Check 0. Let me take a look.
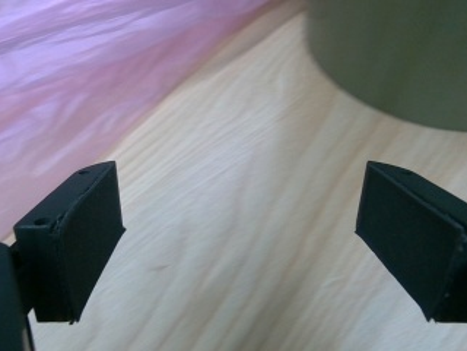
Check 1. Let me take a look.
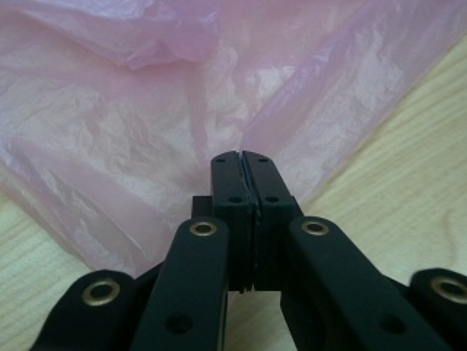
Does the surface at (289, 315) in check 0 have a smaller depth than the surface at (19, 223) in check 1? No
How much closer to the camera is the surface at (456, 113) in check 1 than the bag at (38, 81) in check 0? 6.7 centimetres
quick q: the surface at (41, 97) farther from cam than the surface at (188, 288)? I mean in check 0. Yes
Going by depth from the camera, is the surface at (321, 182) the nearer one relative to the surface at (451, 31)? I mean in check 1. Yes
